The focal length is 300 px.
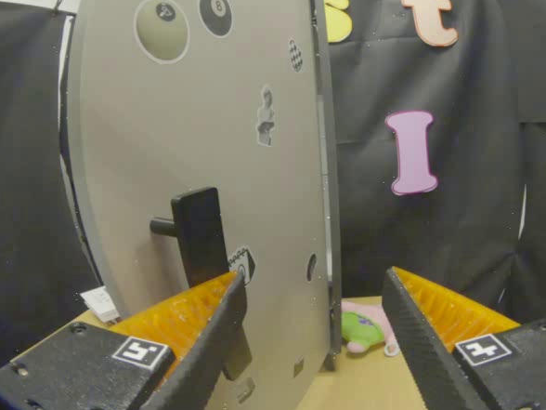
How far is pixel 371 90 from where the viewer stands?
87.9cm

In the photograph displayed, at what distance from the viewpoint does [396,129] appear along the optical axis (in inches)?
34.99

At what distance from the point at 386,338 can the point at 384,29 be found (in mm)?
1103

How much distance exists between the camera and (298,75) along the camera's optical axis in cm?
35.5

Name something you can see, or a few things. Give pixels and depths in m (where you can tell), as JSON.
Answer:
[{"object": "shoe cabinet door", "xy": [193, 173]}, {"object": "counter", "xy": [342, 405]}, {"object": "green-and-pink shoe", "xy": [365, 331], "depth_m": 0.654}]

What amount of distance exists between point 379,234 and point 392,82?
0.611 metres

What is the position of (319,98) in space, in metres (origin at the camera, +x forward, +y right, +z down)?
(0.416, 0.069, -0.182)

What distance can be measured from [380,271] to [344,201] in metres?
0.355

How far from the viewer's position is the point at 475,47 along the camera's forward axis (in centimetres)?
71.2

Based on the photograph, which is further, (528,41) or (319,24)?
(528,41)

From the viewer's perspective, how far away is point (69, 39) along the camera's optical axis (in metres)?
0.978

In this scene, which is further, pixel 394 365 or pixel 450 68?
pixel 450 68

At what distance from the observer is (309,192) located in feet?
1.349

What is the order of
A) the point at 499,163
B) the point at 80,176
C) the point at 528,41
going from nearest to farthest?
the point at 80,176 < the point at 528,41 < the point at 499,163

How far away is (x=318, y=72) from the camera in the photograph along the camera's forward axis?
1.323 feet

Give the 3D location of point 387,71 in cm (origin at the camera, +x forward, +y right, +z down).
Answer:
(84.3, 37.7, -49.9)

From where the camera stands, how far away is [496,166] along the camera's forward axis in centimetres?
82.7

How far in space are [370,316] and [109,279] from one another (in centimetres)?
69.3
